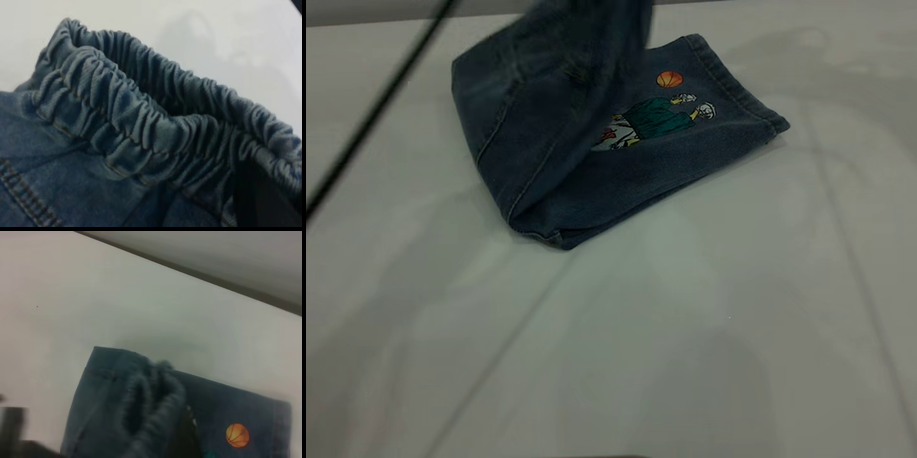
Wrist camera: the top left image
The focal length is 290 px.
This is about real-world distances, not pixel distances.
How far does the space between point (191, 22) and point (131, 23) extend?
0.232 feet

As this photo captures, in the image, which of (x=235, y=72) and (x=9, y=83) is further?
(x=235, y=72)

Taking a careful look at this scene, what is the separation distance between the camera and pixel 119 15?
0.28 m

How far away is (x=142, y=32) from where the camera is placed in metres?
0.29

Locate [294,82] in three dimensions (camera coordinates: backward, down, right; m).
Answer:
(-0.338, -0.039, 0.163)

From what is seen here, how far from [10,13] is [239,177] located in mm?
228

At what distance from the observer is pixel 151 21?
29.6 cm

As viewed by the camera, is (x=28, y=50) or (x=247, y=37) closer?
(x=28, y=50)

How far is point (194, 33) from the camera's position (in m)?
0.31

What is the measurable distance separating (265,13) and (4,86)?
12.30 inches

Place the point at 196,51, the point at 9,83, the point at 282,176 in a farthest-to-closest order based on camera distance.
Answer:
the point at 196,51 > the point at 9,83 > the point at 282,176

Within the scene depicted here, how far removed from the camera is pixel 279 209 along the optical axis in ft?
0.29

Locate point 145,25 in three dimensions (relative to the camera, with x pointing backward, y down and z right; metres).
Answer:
(-0.291, -0.091, -0.009)

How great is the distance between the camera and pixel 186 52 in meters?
0.30

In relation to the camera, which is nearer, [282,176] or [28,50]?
[282,176]

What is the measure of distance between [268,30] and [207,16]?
8.5 cm

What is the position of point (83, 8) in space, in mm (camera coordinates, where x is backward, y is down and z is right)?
(-272, -102, -66)

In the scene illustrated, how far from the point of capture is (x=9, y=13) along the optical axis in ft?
0.80

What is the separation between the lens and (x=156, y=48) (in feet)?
0.93

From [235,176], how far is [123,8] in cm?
22.2

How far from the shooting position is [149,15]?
29.9 centimetres

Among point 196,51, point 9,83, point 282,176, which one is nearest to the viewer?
point 282,176

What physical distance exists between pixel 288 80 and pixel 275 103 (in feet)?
0.14
